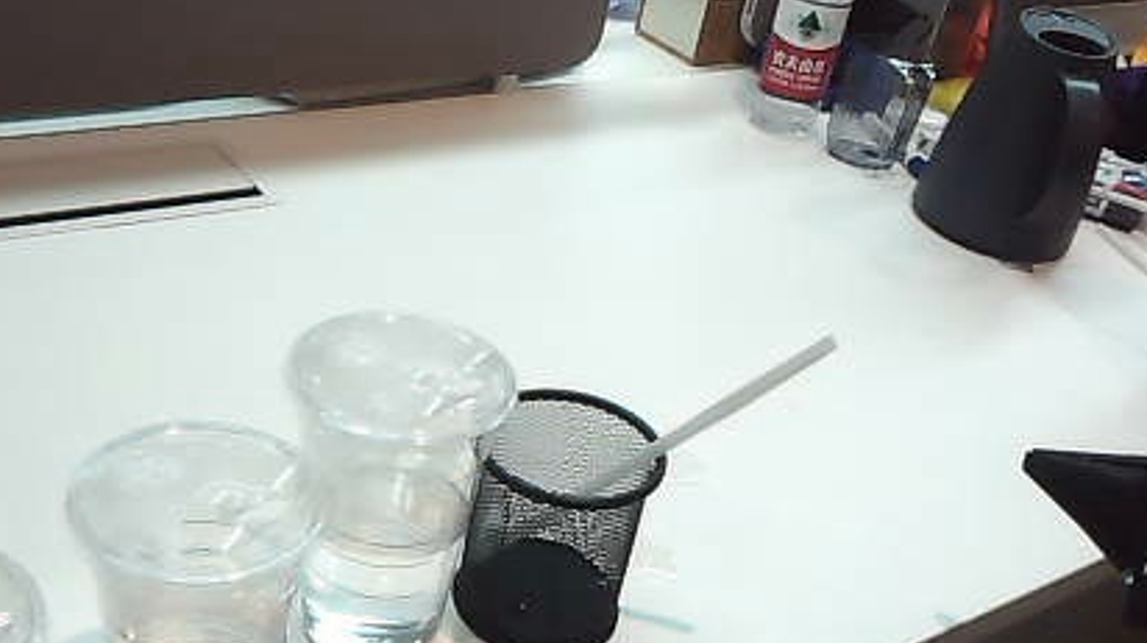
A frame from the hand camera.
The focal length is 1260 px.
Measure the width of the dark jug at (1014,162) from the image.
11.8 centimeters
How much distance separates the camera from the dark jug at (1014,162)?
102.5 centimeters
